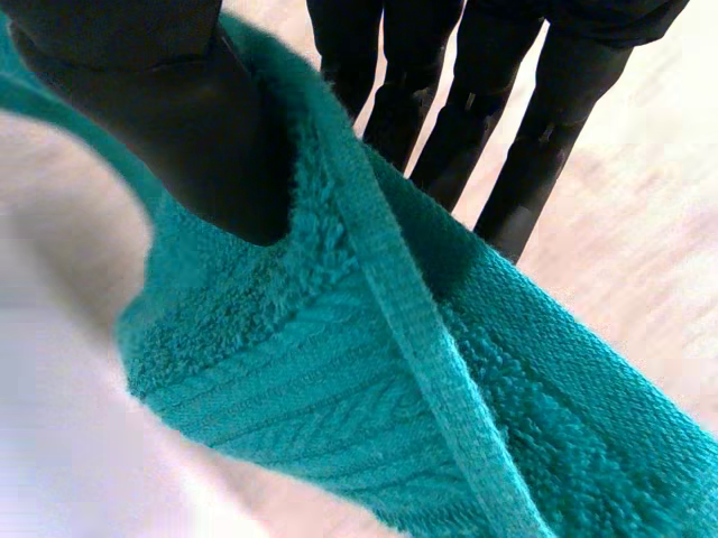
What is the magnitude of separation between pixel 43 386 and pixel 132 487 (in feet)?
0.441

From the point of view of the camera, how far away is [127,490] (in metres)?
0.418

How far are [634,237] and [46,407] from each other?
25.35 inches

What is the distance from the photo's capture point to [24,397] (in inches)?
15.79

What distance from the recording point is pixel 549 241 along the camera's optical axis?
51.3 cm

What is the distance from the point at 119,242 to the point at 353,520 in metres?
0.435

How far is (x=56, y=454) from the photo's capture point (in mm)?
380

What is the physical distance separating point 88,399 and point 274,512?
23.8cm

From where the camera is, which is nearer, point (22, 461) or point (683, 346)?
point (22, 461)

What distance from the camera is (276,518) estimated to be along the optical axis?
48.4 centimetres

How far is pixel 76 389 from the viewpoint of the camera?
1.562 feet

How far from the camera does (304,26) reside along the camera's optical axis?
59.8 cm

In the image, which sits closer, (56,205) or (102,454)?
(102,454)

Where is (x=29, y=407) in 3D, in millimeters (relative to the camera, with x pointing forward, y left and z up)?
(397, 296, -129)

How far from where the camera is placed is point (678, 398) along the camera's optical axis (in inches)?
18.58

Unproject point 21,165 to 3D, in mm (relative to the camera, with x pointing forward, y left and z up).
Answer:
(591, 450, 135)

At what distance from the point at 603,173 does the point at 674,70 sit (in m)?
0.163

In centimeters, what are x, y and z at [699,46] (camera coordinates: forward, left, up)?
(53.9, -42.4, 27.0)

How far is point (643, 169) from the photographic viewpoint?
0.519 meters

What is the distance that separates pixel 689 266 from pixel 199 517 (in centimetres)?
61.2

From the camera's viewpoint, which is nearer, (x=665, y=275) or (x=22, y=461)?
(x=22, y=461)
